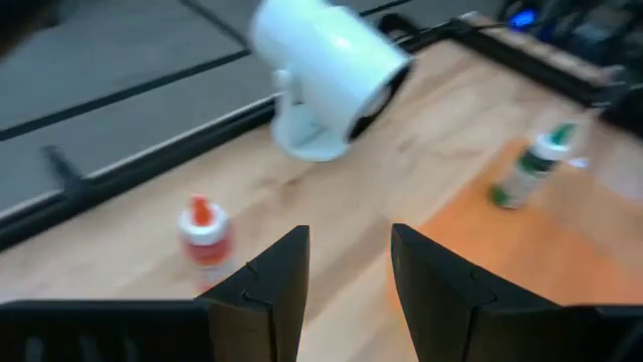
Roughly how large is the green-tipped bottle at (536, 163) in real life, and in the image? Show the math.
Real size ~ 12.1 cm
Endpoints: (498, 206), (572, 124)
Size in the image = sqrt((572 - 498)**2 + (206 - 124)**2) = 110 px
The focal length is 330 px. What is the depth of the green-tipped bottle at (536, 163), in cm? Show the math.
Depth = focal length * real size / size in the image = 330 * 12.1 / 110 = 36.3 cm
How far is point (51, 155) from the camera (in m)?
0.330
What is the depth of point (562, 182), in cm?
45.2
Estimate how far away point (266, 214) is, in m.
0.358
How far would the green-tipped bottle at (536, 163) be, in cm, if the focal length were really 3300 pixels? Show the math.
Depth = focal length * real size / size in the image = 3300 * 12.1 / 110 = 363.0 cm
